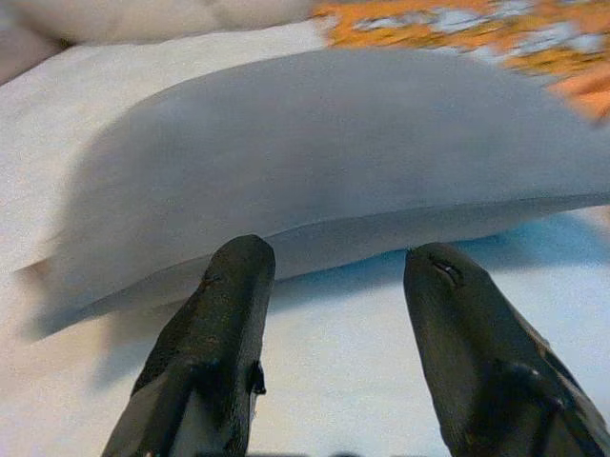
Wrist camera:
(1) Tell me the distance from the camera to the point at <597, 134>.
Solution: 31.5 cm
(2) Check whether the point at <485, 49> lies at a greater depth than the point at <416, 16>.
Solution: No
(3) I'd like to know which is nearer the camera: the point at <498, 95> or the point at <146, 233>.
Solution: The point at <146, 233>
(4) depth from camera for the point at <583, 248>
Solution: 36.1 cm
(5) Estimate depth: the point at <293, 175>.
Solution: 26.2 cm
